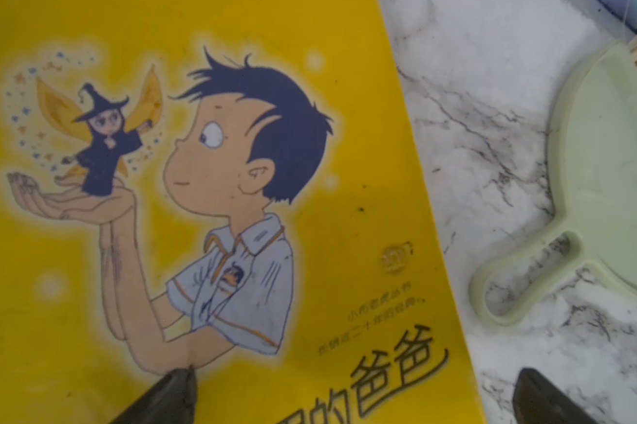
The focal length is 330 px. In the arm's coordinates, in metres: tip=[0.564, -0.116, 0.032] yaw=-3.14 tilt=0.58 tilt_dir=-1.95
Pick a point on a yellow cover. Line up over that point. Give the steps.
Yellow cover: pixel (259, 217)
Where the gripper would land: (337, 363)
Error right in the image: about -0.025 m
Error up in the image: about 0.044 m
Image right, in the arm's axes = (cos(yaw), sin(yaw)) = (cos(-3.14), sin(-3.14)) = (-1.000, -0.002)
Image up, in the arm's axes = (-sin(yaw), cos(yaw)) = (0.002, -1.000)
Move = error right * image right + error up * image up = -0.025 * (-1.000, -0.002) + 0.044 * (0.002, -1.000) = (0.025, -0.044) m
New position = tip + move = (0.564, -0.116) + (0.025, -0.044) = (0.589, -0.160) m
Length of the move = sqrt(0.025^2 + (-0.044)^2) = 0.051 m
Lined up before moving (within 0.02 m)? 0.051 >= 0.02, so no
